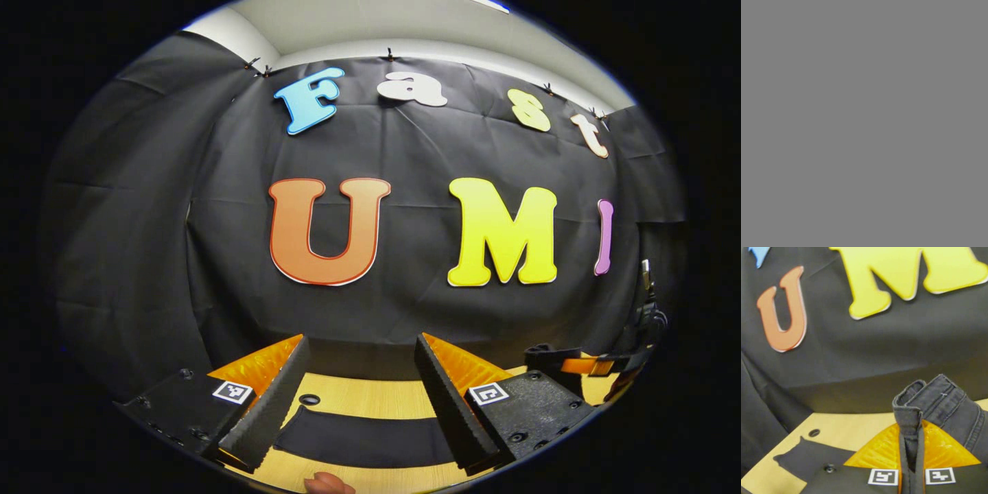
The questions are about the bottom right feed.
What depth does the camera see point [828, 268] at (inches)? 15.5 in.
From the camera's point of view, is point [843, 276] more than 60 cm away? No.
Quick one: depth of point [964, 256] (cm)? 23.7 cm.
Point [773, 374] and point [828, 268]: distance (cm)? 56.4 cm.
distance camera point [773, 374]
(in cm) 72.1 cm.
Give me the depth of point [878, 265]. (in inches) 13.1 in.
